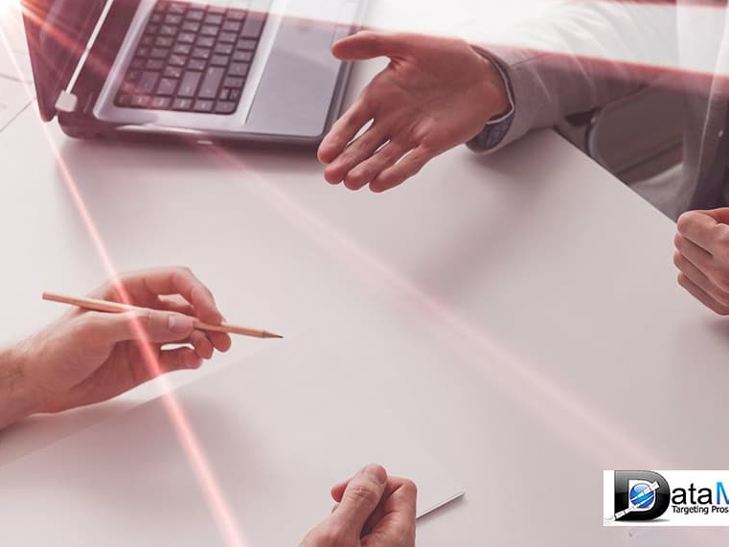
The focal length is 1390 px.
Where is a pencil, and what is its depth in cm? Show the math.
Location: (125, 308)
Edges: (41, 295), (283, 337)
Size in pixels = sqrt((283 - 41)^2 + (337 - 295)^2) = 246 px
Real size: about 17.0 cm
Depth = focal length * real size / size in pixels = 1390 * 17.0 / 246 = 96.1 cm
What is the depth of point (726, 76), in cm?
117.9
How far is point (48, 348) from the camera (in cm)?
95.9
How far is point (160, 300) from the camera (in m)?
0.992
